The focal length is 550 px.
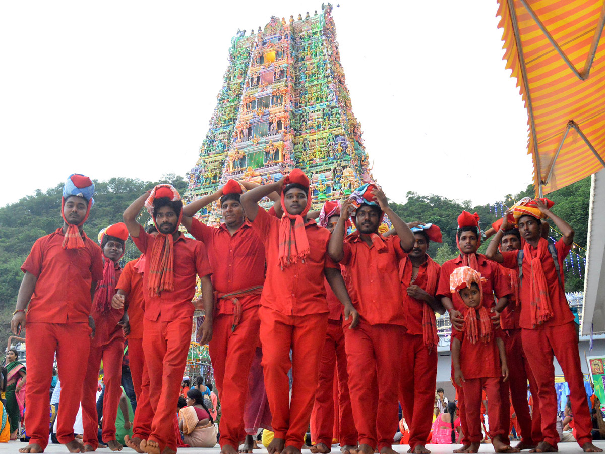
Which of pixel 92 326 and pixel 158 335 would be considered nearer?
pixel 158 335

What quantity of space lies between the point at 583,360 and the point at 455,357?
13.1 m

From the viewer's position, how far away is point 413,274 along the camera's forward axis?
203 inches

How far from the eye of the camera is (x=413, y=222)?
5129mm

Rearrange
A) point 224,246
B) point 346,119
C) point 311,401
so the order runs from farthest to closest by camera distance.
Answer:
point 346,119 → point 224,246 → point 311,401

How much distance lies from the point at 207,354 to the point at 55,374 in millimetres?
10853

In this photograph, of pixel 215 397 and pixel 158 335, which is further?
pixel 215 397

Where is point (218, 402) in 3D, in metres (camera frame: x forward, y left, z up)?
(12.34, 1.89, -3.92)

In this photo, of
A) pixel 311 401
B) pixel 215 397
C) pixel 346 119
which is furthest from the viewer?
pixel 346 119

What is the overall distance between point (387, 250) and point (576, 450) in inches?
87.9

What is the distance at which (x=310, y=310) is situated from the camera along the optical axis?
3838 mm

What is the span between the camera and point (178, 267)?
4.32m

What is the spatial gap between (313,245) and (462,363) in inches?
69.6

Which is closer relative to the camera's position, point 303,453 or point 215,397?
point 303,453

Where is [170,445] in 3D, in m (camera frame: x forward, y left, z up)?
(3.87, 0.92, -1.53)

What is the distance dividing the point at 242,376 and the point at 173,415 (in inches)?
21.6

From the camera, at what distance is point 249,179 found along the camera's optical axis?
22750 millimetres

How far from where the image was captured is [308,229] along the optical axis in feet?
13.7

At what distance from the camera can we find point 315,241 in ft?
13.5

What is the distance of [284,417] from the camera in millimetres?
3711

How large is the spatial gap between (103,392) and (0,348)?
25985 millimetres

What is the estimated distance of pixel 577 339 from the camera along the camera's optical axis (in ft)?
14.9

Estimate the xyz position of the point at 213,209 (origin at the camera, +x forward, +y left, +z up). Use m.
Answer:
(24.06, 3.88, 0.76)
